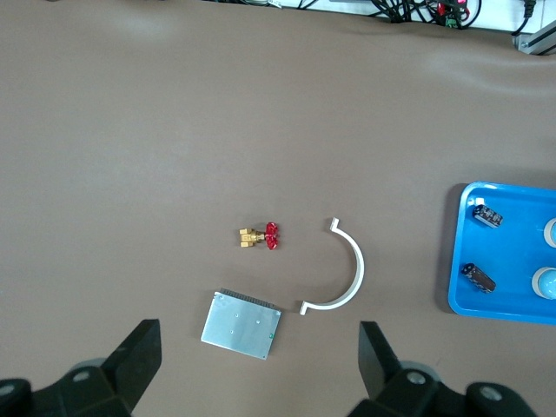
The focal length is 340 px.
Given a maximum jaw aperture of 200 millimeters, is the grey box at (241, 321) too wide to be grasped between the jaws? Return a boolean. False
Vertically in the image, from the red-handled brass valve to the grey box at (241, 321): up or down? down
